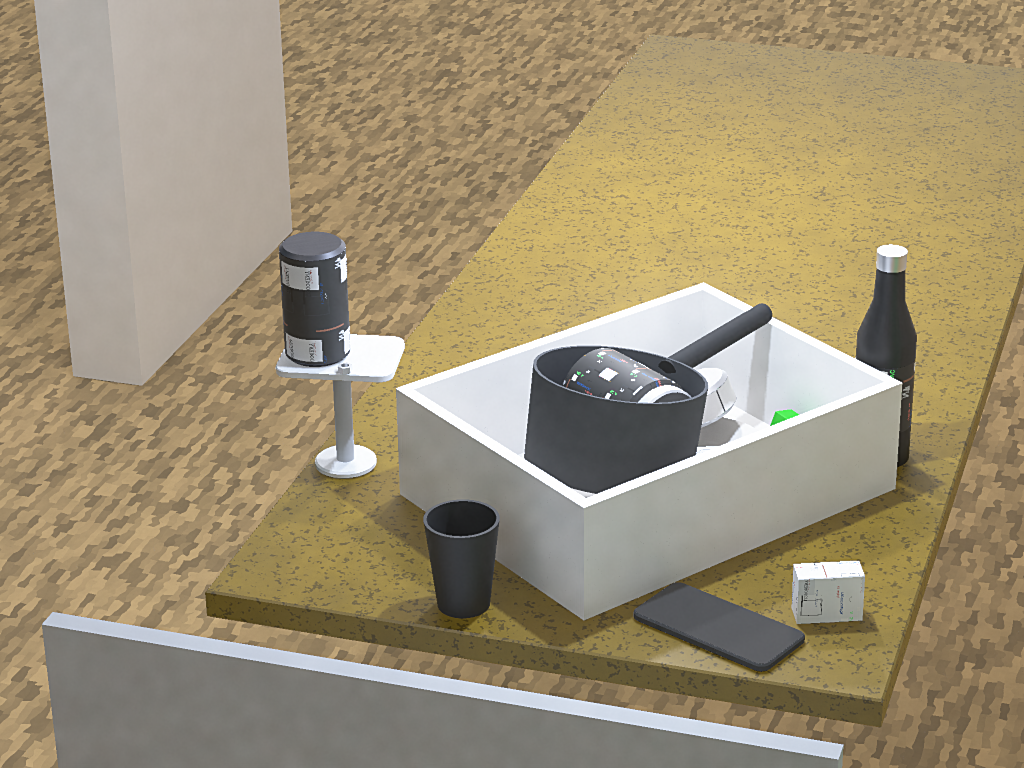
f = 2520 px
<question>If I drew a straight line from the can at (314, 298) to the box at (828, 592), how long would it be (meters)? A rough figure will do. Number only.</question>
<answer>0.6</answer>
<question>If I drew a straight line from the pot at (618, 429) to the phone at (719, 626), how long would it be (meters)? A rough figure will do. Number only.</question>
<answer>0.2</answer>
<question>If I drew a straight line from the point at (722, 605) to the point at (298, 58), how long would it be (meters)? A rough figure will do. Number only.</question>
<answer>4.3</answer>
